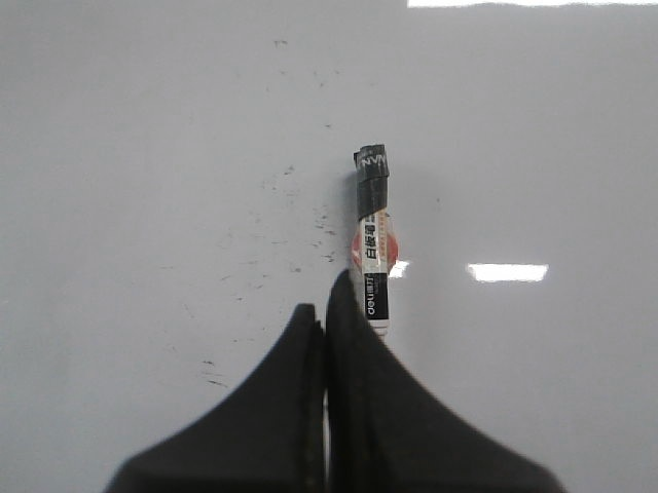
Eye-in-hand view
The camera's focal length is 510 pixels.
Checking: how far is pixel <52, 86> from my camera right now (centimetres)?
36 cm
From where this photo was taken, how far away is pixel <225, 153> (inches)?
14 in
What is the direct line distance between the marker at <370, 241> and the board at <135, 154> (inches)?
7 in
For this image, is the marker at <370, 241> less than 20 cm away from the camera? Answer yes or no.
no
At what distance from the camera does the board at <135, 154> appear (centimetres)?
35 cm
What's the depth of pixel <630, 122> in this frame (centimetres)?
34 cm
